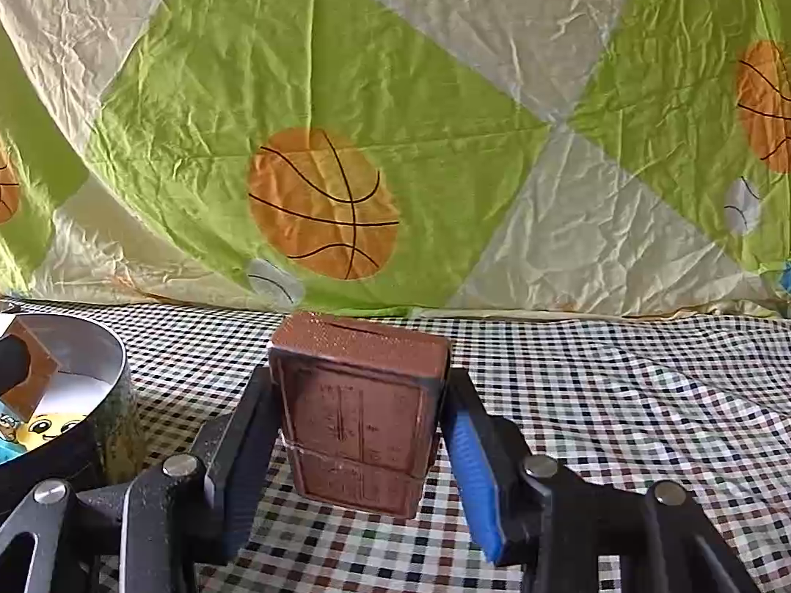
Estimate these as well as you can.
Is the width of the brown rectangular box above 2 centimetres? Yes.
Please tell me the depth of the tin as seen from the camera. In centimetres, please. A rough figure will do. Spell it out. Thirty centimetres.
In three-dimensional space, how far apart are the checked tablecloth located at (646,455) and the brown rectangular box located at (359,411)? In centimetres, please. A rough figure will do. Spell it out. Twenty-four centimetres.
